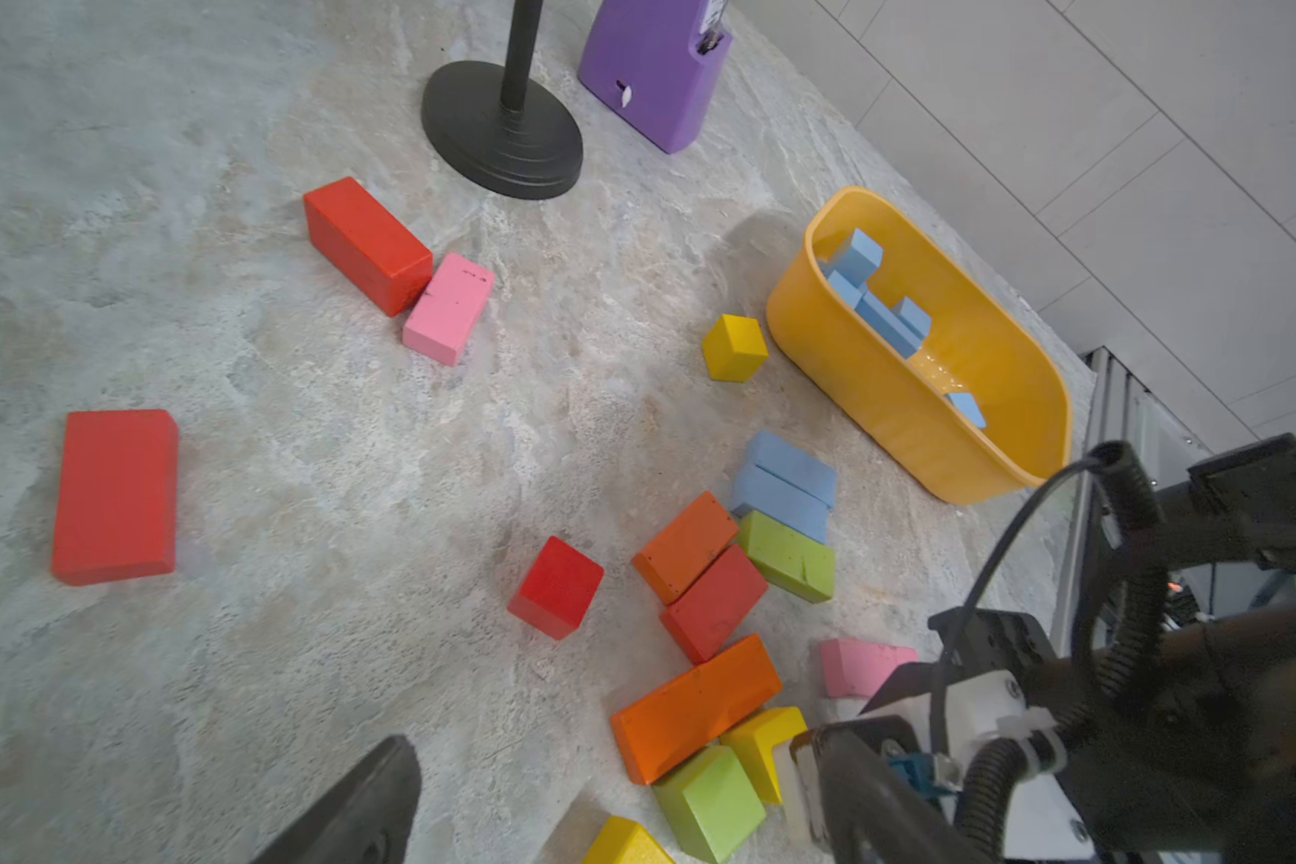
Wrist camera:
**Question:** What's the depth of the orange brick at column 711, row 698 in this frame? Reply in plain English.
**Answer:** Roughly 23 centimeters from the viewpoint.

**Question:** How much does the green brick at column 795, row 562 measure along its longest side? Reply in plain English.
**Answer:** It measures roughly 6 centimeters.

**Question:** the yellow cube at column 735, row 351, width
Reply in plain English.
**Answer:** I'd say 4 centimeters.

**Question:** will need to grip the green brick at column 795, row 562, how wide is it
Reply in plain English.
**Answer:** Probably around 3 centimeters.

